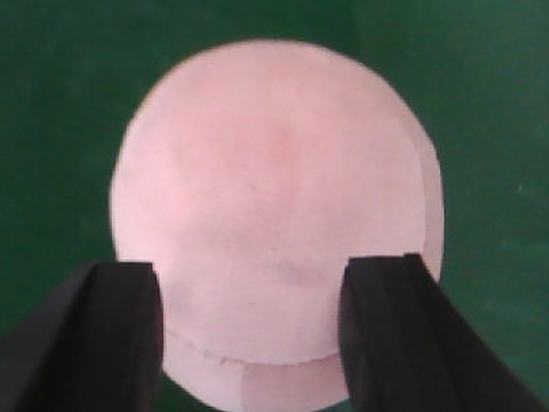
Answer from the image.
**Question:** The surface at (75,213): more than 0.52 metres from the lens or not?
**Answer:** no

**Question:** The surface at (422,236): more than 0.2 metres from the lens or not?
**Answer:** no

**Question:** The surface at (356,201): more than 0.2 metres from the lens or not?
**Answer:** no

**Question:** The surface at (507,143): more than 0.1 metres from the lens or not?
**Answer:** yes

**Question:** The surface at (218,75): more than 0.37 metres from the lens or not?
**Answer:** no

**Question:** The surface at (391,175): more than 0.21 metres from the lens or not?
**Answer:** no

